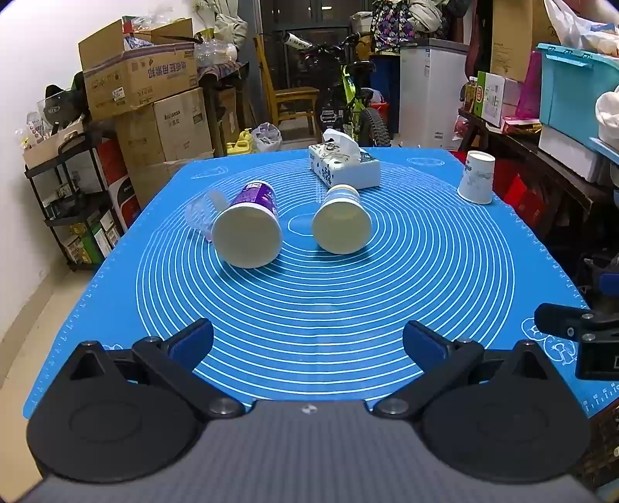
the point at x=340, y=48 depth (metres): 1.27
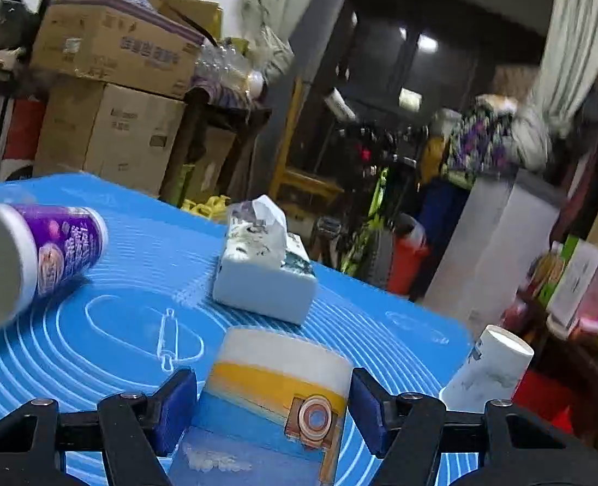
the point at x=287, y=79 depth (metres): 2.10
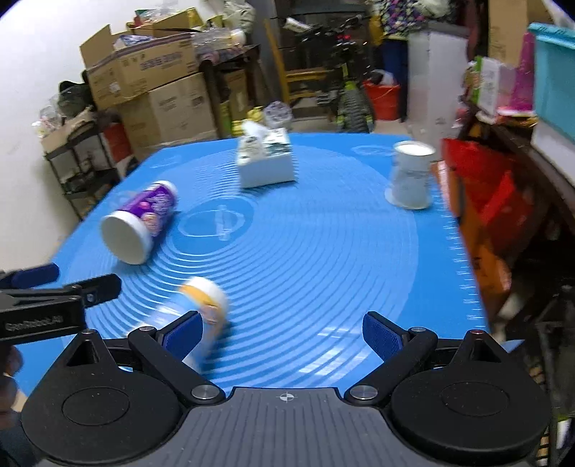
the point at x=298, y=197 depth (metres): 0.39
